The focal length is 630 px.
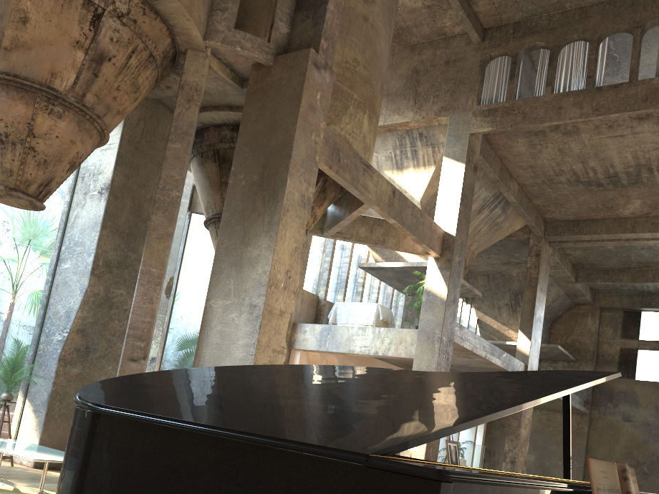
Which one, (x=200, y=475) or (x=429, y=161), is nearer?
(x=200, y=475)

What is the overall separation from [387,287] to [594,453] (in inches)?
520

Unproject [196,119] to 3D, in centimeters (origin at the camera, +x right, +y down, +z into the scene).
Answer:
(-190, -180, 938)

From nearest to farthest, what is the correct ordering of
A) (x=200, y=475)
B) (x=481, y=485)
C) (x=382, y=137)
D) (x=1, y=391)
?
(x=481, y=485), (x=200, y=475), (x=382, y=137), (x=1, y=391)

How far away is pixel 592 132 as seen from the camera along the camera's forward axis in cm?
1569

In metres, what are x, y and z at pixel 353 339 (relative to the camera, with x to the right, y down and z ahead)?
(0.61, 2.35, 15.86)

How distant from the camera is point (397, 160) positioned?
17534 mm

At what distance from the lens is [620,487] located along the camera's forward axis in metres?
1.27

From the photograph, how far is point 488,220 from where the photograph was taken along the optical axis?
20.0 metres

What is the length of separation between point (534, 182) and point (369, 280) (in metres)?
43.1

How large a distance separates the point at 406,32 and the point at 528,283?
9049 mm

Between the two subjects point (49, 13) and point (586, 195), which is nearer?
point (49, 13)

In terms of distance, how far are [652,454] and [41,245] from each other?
38.6m

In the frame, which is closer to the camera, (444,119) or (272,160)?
(272,160)

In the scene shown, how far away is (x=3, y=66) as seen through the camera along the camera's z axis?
8.09 m

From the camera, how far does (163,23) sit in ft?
29.6

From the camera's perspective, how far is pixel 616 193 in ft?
60.9

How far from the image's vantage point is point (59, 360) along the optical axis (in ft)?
32.6

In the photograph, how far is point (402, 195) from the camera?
13278 mm

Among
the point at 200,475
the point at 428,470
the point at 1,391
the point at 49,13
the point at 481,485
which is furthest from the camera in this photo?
the point at 1,391

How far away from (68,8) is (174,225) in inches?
112

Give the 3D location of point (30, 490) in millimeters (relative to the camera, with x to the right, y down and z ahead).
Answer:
(-3357, 2707, 6775)

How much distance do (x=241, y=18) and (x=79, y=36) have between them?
4021 millimetres
